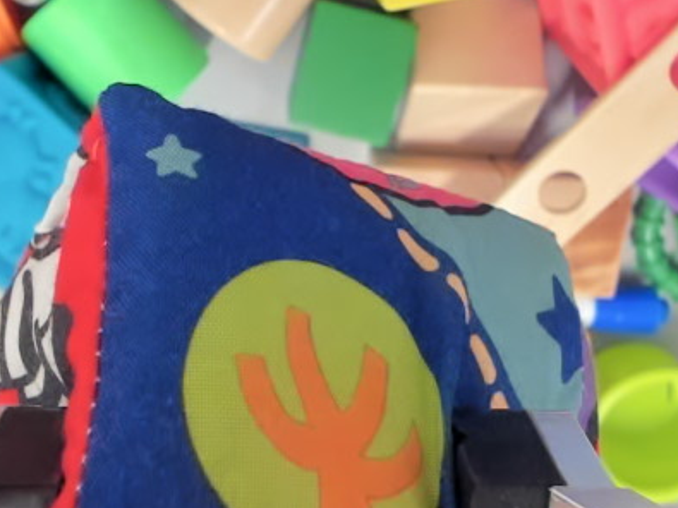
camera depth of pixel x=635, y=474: 335 mm.
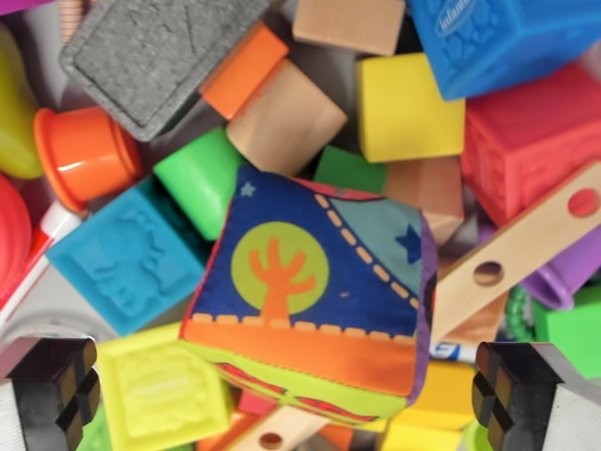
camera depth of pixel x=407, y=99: 215 mm.
